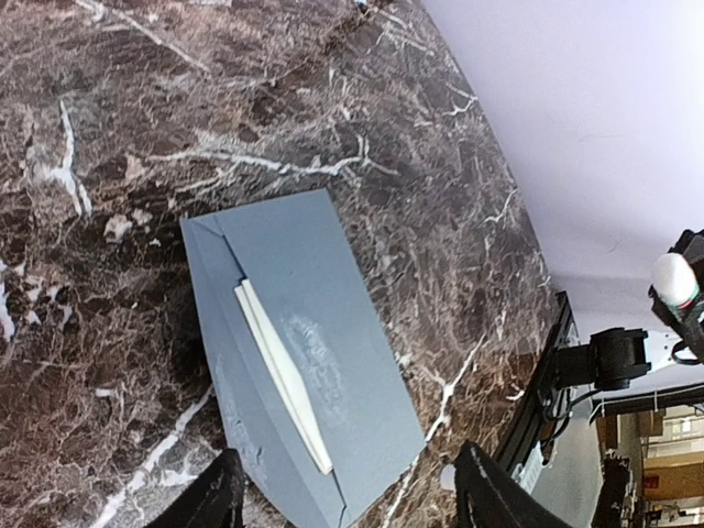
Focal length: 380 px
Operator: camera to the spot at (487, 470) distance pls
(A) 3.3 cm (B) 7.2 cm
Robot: B
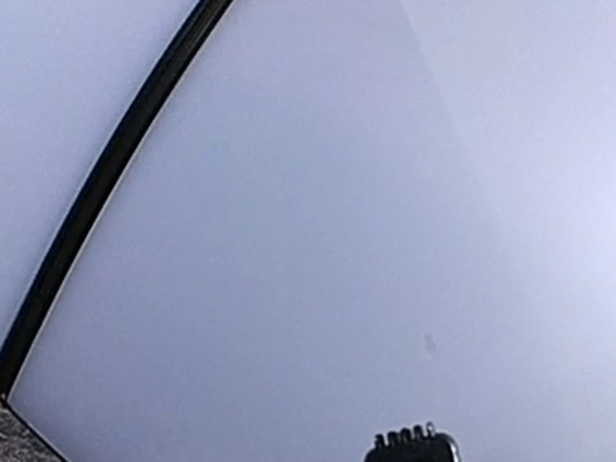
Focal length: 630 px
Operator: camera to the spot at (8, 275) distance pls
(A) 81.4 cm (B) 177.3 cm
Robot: A
